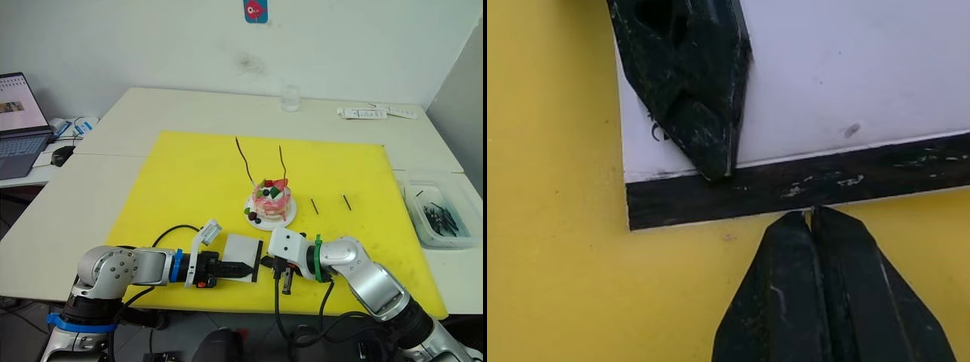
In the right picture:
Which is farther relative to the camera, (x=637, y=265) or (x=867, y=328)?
(x=637, y=265)

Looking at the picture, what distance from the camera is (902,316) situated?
0.066 m

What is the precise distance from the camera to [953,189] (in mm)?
98

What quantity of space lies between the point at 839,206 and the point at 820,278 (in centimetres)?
3.1

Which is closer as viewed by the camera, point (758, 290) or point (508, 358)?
point (758, 290)

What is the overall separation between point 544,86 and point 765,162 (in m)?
0.064

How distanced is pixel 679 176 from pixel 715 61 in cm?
2.5

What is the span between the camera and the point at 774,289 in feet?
0.229

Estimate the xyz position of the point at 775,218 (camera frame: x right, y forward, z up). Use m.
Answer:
(0.010, 0.104, -0.008)

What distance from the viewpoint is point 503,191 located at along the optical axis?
0.114 meters

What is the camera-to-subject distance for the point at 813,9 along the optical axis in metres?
0.104

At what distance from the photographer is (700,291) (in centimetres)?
10.2

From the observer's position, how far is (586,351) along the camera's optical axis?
0.098 metres

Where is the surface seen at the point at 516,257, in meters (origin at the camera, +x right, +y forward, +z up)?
(-0.046, 0.107, -0.017)

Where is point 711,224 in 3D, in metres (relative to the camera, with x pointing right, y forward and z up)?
(-0.004, 0.106, -0.010)

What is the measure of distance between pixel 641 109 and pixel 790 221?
0.042 m

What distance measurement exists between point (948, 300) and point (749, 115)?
2.29 inches

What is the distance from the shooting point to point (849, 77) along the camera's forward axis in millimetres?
101

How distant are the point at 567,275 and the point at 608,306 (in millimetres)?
12

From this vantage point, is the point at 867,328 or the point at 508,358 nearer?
the point at 867,328

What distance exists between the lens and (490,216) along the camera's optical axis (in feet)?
0.367
